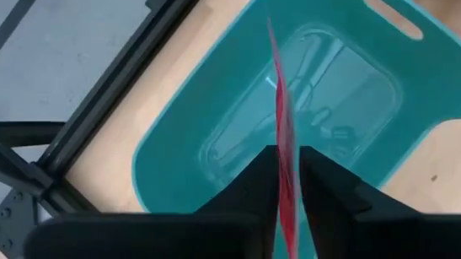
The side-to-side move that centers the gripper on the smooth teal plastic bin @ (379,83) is 0.085 m right.
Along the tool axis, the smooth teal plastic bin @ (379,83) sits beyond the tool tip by 0.131 m.
